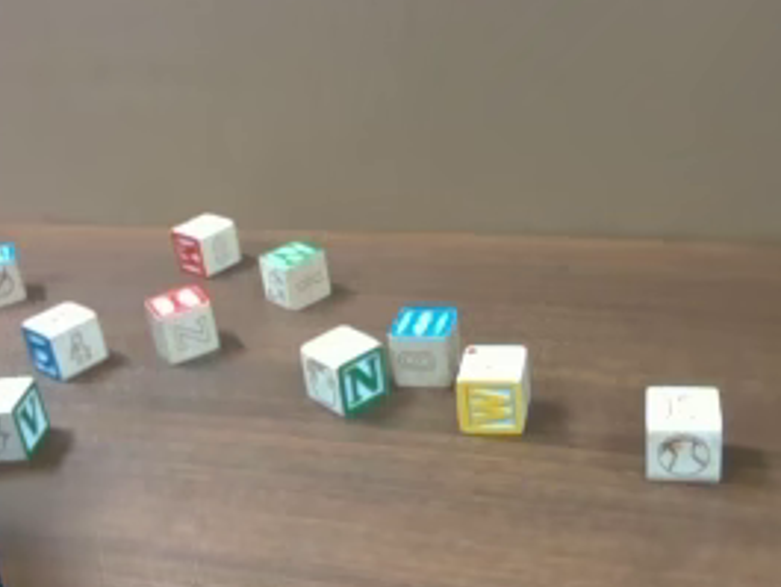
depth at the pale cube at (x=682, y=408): 398 millimetres
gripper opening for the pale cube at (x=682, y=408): 30 millimetres
